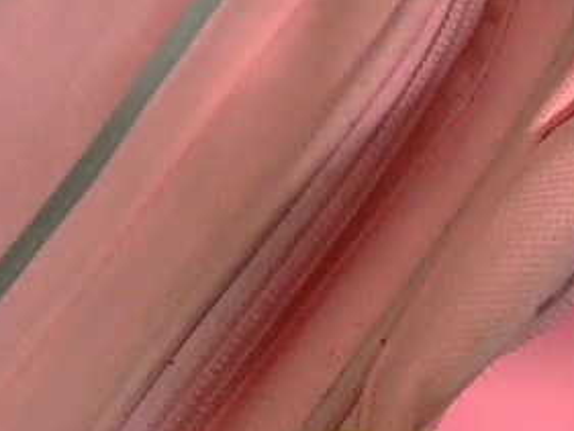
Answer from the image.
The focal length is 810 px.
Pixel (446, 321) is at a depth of 3.5 inches.
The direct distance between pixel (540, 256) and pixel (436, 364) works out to 0.7 inches.
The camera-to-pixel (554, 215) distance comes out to 3.6 inches.
